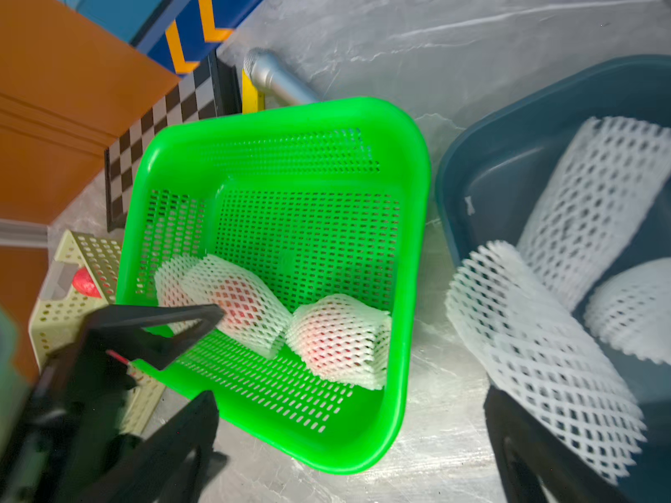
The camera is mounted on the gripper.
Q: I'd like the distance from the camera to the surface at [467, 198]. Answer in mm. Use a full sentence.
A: Seen from the camera, the surface at [467, 198] lies at a depth of 254 mm.
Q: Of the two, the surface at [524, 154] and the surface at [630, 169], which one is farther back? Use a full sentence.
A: Comparing how far the surface at [524, 154] and the surface at [630, 169] are from the camera, the farther is the surface at [524, 154].
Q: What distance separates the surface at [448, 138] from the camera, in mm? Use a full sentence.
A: The estimated depth of the surface at [448, 138] from the camera is 274 mm.
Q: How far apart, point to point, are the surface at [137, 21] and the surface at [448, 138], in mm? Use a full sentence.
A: The vector from the surface at [137, 21] to the surface at [448, 138] has a length of 499 mm.
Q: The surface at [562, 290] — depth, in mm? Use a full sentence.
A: The distance between the lens and the surface at [562, 290] is 193 mm.
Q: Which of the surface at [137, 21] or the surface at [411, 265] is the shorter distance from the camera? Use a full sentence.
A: Comparing the surface at [137, 21] and the surface at [411, 265], the smaller distance from the camera belongs to the surface at [411, 265].
